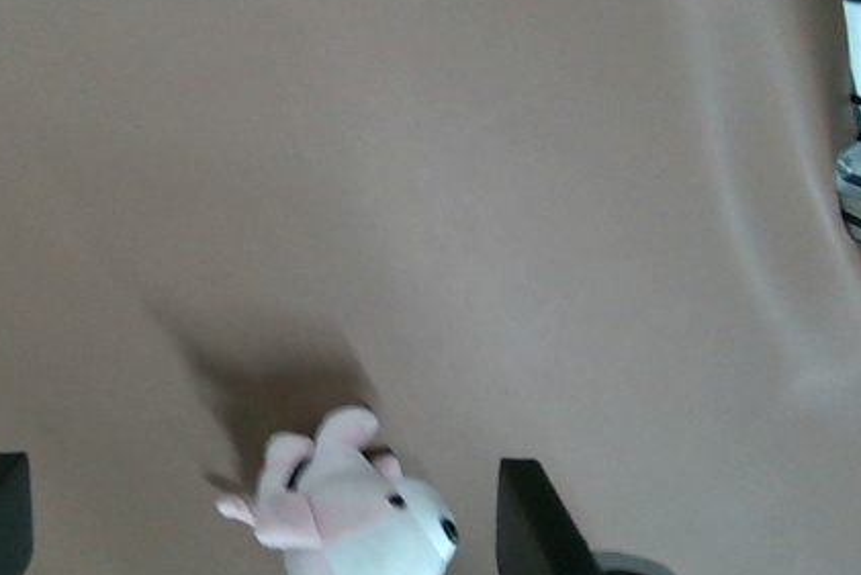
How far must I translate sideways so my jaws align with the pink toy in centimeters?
4.1 to the right

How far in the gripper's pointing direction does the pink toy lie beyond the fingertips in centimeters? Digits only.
32.3

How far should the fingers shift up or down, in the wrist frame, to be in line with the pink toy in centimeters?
17.5 down

